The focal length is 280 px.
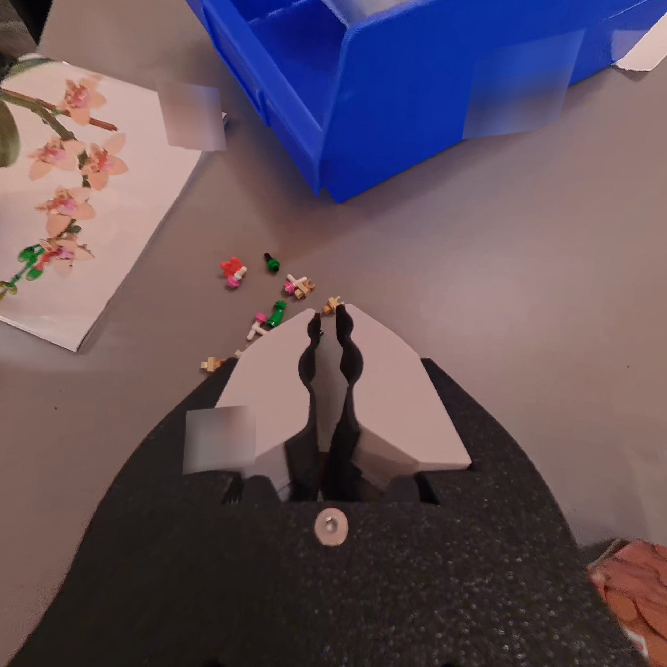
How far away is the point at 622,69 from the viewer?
0.730 feet

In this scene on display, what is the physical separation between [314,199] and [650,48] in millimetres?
299

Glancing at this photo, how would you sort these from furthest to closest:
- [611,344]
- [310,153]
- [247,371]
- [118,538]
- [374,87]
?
[611,344] > [310,153] > [374,87] > [247,371] > [118,538]

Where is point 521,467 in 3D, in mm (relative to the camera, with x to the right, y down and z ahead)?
(42, 30, 63)

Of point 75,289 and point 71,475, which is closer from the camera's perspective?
point 71,475

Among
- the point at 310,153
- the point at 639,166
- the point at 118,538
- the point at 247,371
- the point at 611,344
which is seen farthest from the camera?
the point at 639,166

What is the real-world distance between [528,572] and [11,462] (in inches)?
9.20

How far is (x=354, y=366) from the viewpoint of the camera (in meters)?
0.097

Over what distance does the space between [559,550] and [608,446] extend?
0.150 m

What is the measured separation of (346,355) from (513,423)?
0.382ft

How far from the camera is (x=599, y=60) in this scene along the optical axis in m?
0.203

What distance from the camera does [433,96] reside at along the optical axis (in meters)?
0.142

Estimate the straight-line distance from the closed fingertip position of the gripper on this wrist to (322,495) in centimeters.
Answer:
9.5

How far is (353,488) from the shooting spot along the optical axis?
147 millimetres

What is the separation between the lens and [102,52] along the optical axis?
233 millimetres

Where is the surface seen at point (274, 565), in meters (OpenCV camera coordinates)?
(-0.009, 0.037, 0.045)

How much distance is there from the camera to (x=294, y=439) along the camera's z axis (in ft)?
0.224

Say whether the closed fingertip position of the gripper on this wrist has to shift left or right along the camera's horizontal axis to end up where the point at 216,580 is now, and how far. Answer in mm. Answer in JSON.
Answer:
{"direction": "left", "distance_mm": 17}

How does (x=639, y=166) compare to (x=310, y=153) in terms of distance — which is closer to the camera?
(x=310, y=153)

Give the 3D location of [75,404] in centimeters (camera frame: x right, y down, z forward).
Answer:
(-14.7, 4.1, 16.0)

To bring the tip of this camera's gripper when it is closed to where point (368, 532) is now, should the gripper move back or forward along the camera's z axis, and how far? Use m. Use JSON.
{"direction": "back", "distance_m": 0.095}

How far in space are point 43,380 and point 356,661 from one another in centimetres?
21.4

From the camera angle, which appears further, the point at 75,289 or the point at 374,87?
the point at 75,289

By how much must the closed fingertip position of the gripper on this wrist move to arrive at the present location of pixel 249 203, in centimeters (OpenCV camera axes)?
(-5.7, -8.0, 5.1)

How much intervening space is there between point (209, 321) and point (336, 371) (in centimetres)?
8.4

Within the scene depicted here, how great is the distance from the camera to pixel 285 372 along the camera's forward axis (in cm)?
8.8

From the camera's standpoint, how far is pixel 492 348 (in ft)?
0.545
